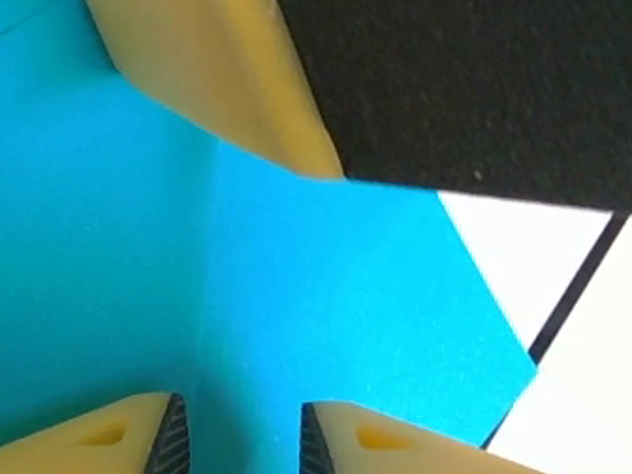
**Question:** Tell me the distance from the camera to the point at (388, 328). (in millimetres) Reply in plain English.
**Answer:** It's roughly 118 millimeters from the lens.

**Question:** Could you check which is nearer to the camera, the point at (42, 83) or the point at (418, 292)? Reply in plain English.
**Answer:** It looks like the point at (42, 83) is nearer.

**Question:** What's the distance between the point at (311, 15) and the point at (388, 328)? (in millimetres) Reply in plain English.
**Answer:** The distance is about 68 millimeters.

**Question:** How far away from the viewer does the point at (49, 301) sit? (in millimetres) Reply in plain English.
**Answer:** Somewhere near 87 millimeters.

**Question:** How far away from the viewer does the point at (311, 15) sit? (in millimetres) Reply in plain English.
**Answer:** Estimated at 59 millimeters.

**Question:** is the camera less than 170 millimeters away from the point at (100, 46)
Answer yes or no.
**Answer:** Yes

